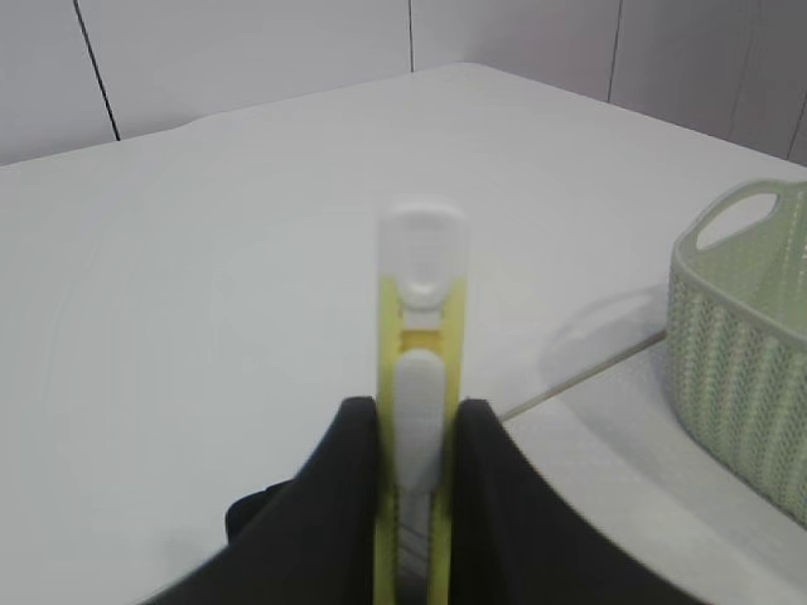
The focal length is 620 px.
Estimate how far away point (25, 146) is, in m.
0.678
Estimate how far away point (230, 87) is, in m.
0.759
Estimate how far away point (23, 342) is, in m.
0.391
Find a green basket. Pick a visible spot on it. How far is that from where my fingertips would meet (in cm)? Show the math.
Where the fingertips would meet: at (417, 464), depth: about 12.0 cm
Green basket: at (726, 374), depth: about 25.3 cm
Ahead = object depth - fingertip depth = 25.3 - 12.0 = 13.3 cm
Right of the fingertips: about 12.8 cm
Down from the fingertips: about 0.2 cm
Total distance = sqrt(ahead^2 + right^2 + down^2) = sqrt(13.3^2 + 12.8^2 + 0.2^2) = 18.5 cm
